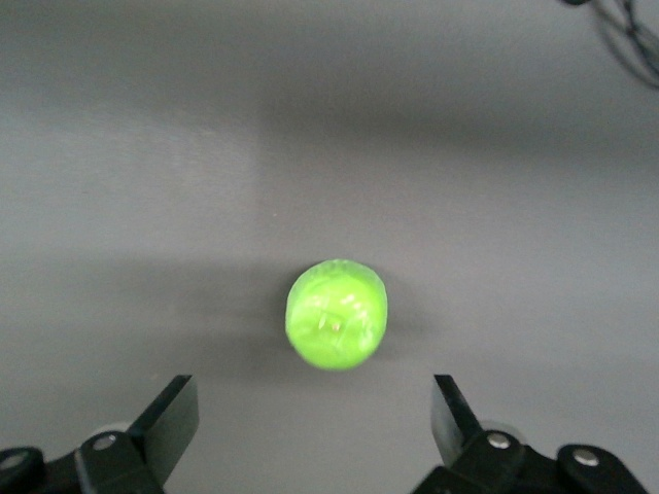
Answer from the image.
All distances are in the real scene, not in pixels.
The Euclidean distance from the point at column 352, row 375 to the point at column 112, row 373 measures twenty centimetres.
In the real scene, the point at column 157, row 86 and the point at column 208, row 144 are separated by six centimetres, point to point.
The distance between the lens and the point at column 112, row 373 is thirty-three centimetres.
The distance separating the point at column 369, row 45 and the point at column 249, row 410 is roughly thirty-one centimetres.
